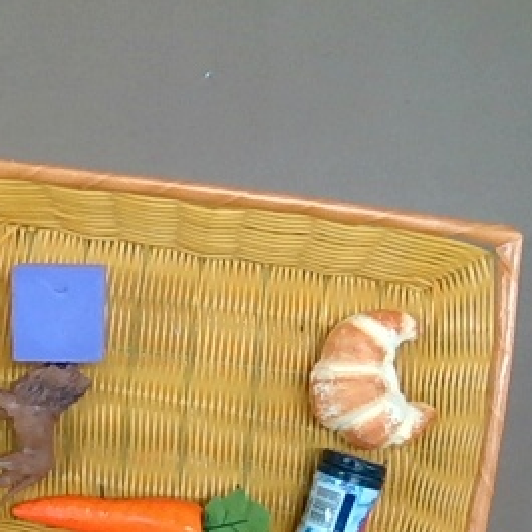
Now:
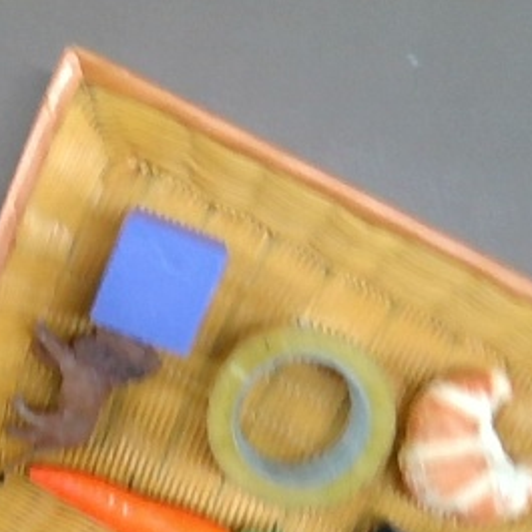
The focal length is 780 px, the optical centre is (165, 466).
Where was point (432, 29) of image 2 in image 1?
[212, 45]
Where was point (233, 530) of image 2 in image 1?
[202, 502]
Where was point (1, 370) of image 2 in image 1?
out of view
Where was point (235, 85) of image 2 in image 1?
[74, 142]
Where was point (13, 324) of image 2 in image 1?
out of view
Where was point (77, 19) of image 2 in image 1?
out of view
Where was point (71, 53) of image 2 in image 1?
out of view
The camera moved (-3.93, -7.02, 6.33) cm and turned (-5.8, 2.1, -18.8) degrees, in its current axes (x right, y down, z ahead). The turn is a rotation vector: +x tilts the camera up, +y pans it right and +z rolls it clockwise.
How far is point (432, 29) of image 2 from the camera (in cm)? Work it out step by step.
Same point in image 1: (212, 45)
Lens distortion: too large to triangulate
Depth by eye ~ 45.1 cm
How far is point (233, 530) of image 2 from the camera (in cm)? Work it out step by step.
Same point in image 1: (202, 502)
Lens distortion: small
With the camera's turn undone = (202, 502) rotated by (5.8, -2.1, 18.8) degrees = (173, 430)
Shift in y = 430 - 530 = -100 px
Pixels from centre = 430 - 466 = -36 px
Depth = (focal length * move down - pixels from centre * move ahead) / shift = (780 * (-7.02) - (-36) * 6.33) / (-100) = (-5475.6 - (-227.88)) / (-100) = -5247.72 / (-100) = 52.5 cm
